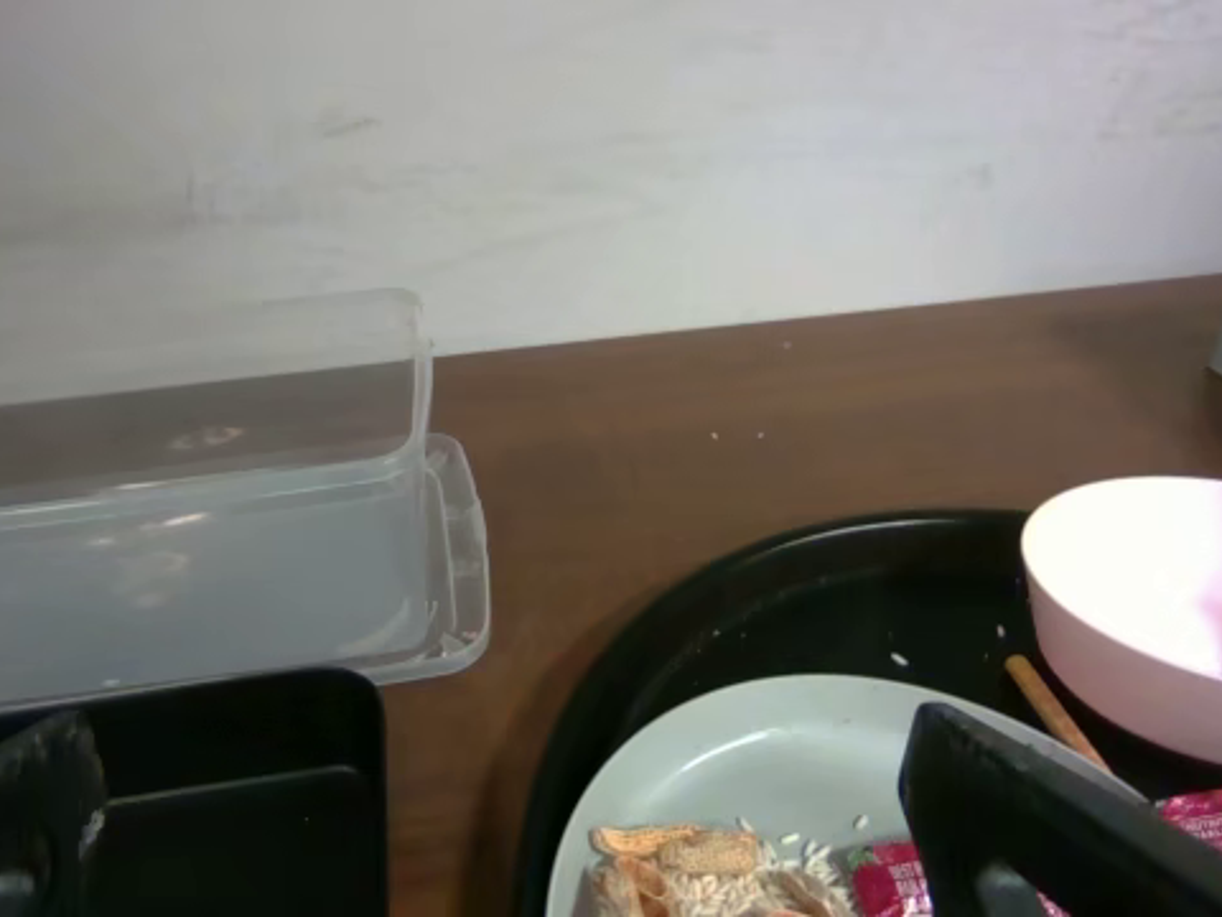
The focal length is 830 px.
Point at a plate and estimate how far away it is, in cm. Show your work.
Pixel: (775, 752)
Opposite edges: (806, 675), (842, 847)
Apparent span = √((842 − 806)² + (847 − 675)²) = 176 px
Actual span ≈ 5.8 cm
Depth = focal length × actual span / apparent span = 830 × 5.8 / 176 = 27.4 cm
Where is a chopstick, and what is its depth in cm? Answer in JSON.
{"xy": [1057, 722], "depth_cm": 29.0}
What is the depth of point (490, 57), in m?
0.533
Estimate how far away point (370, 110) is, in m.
0.542
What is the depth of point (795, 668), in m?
0.326
